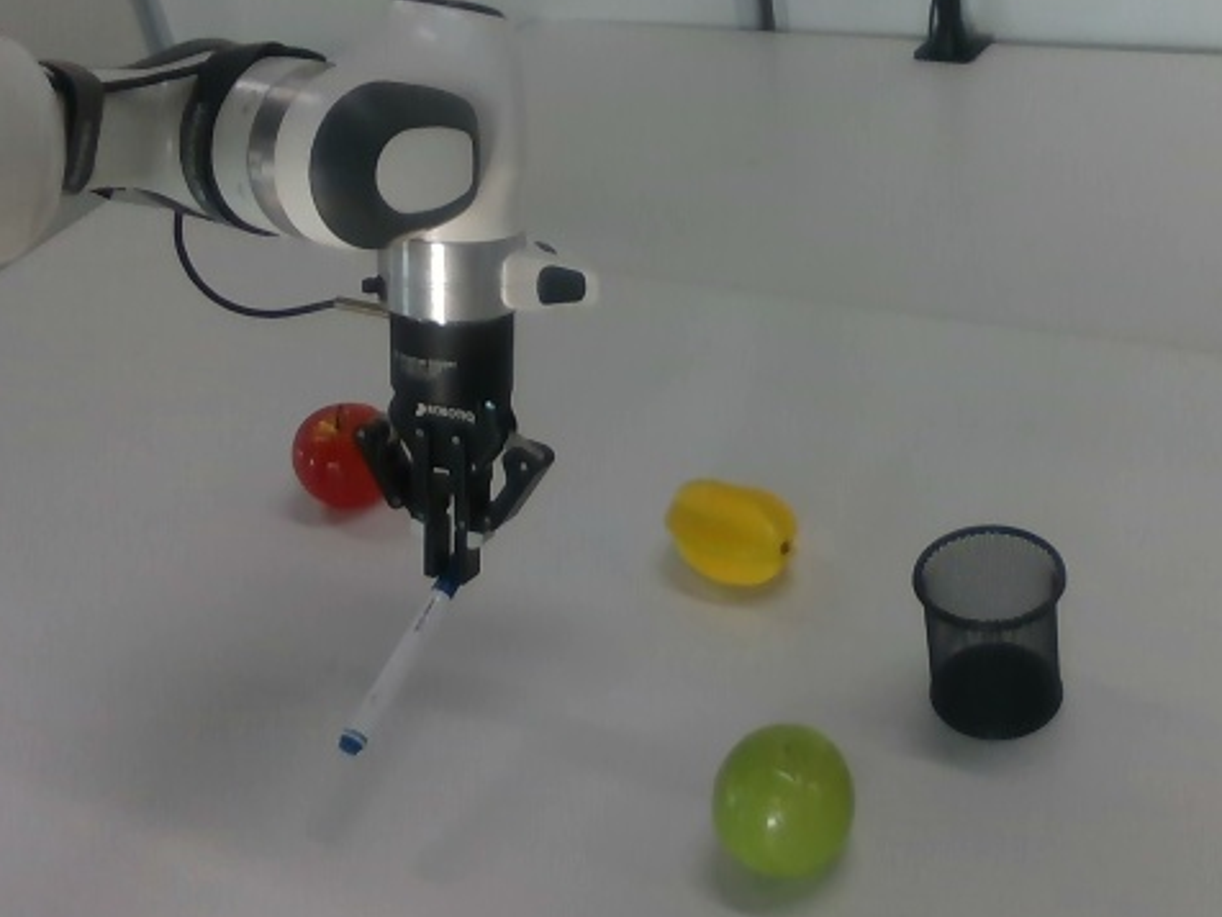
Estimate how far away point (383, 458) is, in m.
0.99
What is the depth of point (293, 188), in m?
0.80
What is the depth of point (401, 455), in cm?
100.1
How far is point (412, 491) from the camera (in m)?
0.99
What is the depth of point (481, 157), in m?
0.89
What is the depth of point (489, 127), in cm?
88.3
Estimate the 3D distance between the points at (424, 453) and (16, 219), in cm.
36.3
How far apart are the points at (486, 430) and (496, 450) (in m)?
0.02
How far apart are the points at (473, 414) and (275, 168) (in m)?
0.21
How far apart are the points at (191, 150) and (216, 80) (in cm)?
4.0
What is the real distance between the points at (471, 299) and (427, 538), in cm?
17.5
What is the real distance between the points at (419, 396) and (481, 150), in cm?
15.5
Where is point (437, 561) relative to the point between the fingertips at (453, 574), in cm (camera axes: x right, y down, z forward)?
-0.9, -0.9, -0.4
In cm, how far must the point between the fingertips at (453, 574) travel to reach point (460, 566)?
2.0
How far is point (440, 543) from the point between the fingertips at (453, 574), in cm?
2.2
